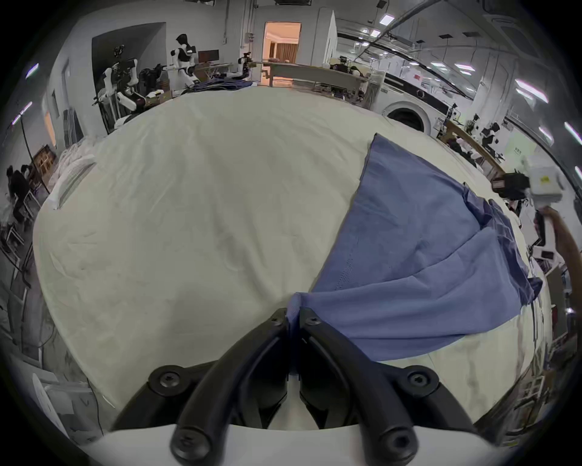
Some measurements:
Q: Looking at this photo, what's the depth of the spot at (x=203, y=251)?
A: 14.1cm.
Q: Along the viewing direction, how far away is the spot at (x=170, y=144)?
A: 22.9cm.
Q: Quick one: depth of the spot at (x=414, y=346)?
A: 13.5cm.
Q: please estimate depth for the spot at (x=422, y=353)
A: 13.0cm.
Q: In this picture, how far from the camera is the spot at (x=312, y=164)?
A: 22.6cm.
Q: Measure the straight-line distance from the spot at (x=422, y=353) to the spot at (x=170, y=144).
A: 48.1cm.
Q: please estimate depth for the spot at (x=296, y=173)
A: 20.7cm.
